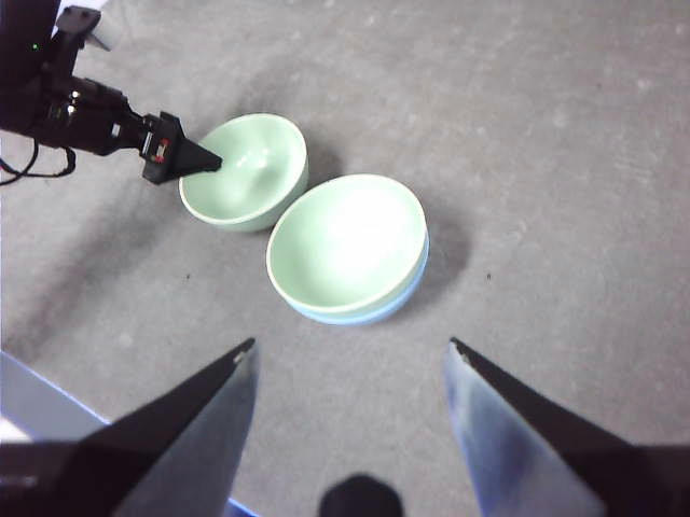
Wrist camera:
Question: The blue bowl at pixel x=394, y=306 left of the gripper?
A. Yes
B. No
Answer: B

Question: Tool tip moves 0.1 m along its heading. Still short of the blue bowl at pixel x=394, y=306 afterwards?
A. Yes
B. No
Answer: A

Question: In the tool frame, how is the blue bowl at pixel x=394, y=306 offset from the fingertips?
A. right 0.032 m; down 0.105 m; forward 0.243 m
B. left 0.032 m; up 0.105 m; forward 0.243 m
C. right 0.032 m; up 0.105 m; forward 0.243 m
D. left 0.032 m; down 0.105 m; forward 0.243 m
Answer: A

